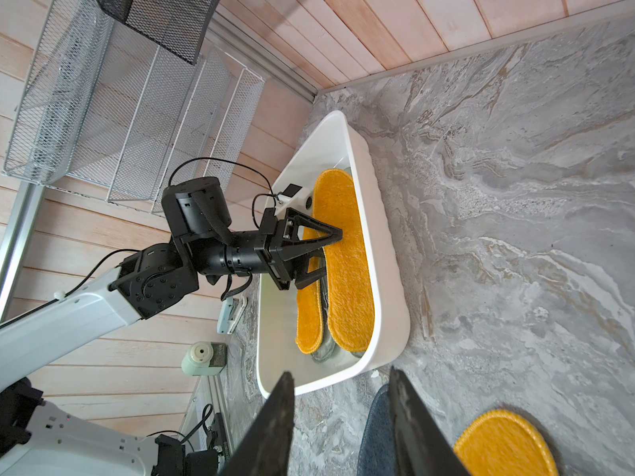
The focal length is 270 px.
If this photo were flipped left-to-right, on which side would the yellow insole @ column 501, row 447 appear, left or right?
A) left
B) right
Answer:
A
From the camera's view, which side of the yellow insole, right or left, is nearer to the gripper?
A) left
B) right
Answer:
A
